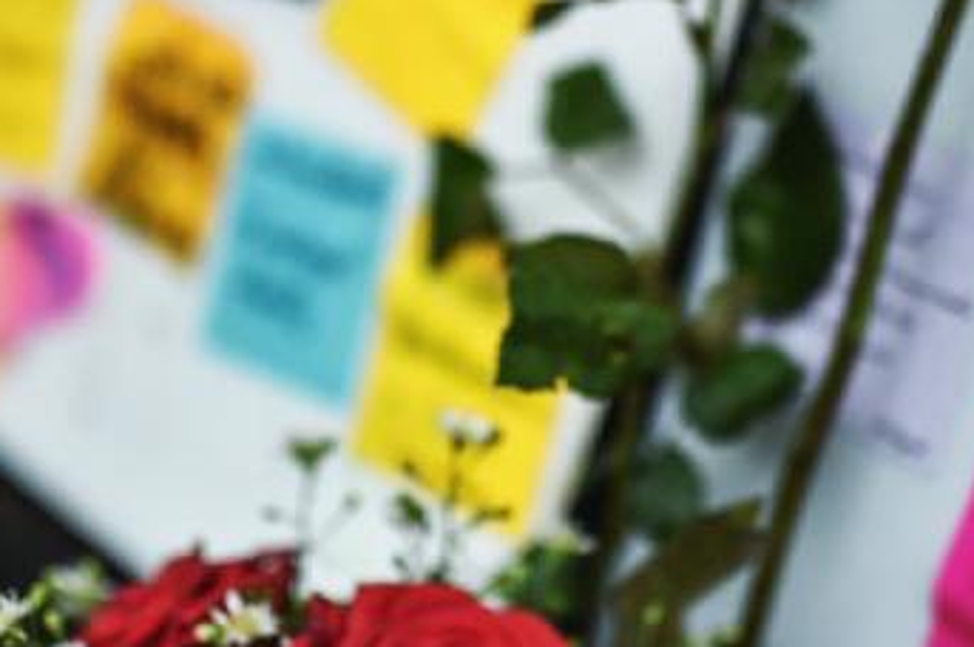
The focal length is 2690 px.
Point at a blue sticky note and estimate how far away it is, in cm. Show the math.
Position in the image: (299, 259)
Endpoints: (288, 384), (310, 134)
Size in pixels = √((310 - 288)² + (384 - 134)²) = 251 px
True size ≈ 7.1 cm
Depth = focal length · true size / size in pixels = 2690 · 7.1 / 251 = 76.1 cm
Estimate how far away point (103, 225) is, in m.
0.835
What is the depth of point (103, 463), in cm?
82.8
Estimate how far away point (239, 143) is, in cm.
78.3
